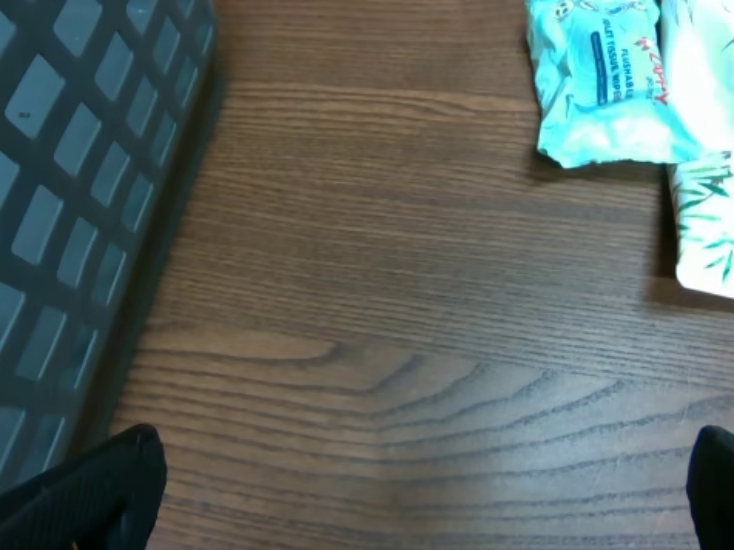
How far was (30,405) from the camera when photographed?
0.182 metres

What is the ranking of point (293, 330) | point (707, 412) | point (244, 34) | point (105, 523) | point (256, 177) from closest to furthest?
point (105, 523), point (707, 412), point (293, 330), point (256, 177), point (244, 34)

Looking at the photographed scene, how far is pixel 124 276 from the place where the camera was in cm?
23.1

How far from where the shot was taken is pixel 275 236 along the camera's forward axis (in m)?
0.279

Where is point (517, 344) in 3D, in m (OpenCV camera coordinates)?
(0.071, 0.033, 0.231)

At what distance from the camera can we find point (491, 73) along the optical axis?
0.976 feet

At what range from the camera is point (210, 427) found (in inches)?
9.63

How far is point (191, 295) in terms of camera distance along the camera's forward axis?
275 millimetres

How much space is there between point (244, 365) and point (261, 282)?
44mm

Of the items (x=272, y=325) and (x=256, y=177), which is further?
(x=256, y=177)

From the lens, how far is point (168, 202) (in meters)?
0.277

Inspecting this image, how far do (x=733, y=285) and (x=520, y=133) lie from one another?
13.4 cm

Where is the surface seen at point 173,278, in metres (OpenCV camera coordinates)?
(-0.103, 0.002, 0.281)

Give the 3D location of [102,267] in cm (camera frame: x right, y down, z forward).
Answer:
(-10.6, -0.3, 21.4)

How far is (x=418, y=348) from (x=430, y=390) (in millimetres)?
21

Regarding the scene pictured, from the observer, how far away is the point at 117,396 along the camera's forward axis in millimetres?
256

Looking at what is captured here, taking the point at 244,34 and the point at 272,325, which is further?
the point at 244,34

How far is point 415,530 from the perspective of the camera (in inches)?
8.26

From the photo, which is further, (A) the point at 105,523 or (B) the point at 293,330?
(B) the point at 293,330

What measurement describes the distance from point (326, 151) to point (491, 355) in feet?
0.496

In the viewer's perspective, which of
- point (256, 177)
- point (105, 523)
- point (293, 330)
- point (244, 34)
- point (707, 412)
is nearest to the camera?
point (105, 523)

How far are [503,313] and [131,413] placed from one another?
0.615ft

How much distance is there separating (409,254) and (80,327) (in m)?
0.147
